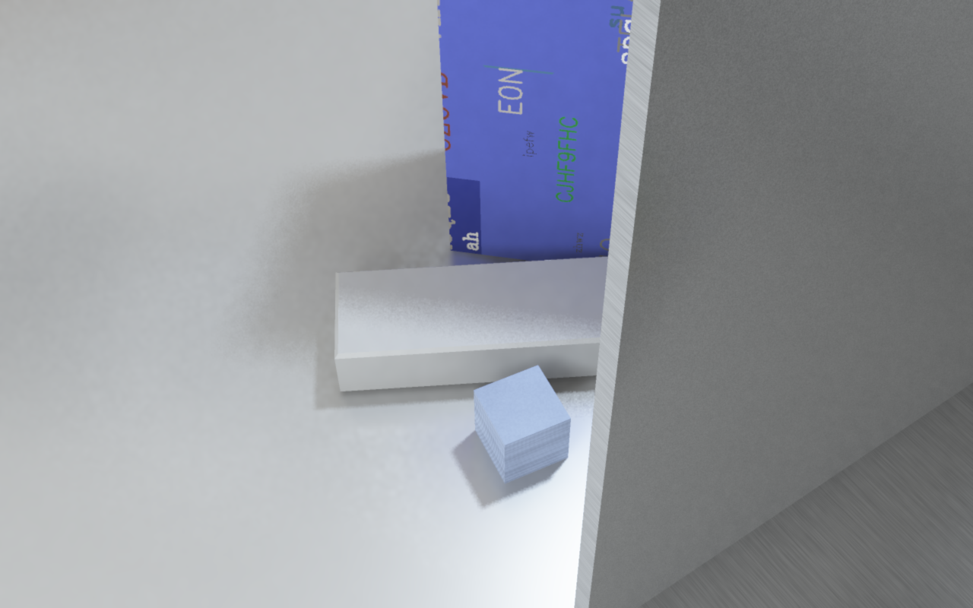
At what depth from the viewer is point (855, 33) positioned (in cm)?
23.5

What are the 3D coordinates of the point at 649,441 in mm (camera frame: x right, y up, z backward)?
(41, -35, -308)

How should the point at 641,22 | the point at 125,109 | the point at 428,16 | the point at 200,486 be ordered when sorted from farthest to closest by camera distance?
the point at 428,16
the point at 125,109
the point at 200,486
the point at 641,22

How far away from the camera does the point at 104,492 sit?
16.84 inches

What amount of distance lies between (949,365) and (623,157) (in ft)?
0.769

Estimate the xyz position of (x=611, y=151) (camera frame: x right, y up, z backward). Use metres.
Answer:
(0.045, 0.055, -0.439)

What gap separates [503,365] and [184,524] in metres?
0.125

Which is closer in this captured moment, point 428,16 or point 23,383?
point 23,383

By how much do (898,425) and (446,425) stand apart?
15.9 cm

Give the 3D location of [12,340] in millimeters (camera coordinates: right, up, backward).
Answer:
(-182, -14, -471)

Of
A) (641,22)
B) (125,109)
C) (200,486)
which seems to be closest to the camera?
(641,22)

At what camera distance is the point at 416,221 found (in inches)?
19.99

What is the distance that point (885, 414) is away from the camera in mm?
409

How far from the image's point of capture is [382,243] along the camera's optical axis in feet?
1.641

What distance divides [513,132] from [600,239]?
62 millimetres

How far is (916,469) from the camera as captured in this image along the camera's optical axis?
0.422 m

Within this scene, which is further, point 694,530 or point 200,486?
point 200,486

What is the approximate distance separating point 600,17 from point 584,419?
14.3 centimetres

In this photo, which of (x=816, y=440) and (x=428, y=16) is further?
(x=428, y=16)

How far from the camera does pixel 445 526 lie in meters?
0.418

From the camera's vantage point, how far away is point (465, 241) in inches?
19.30

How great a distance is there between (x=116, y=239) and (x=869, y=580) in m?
0.318

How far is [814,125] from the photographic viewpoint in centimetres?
25.0
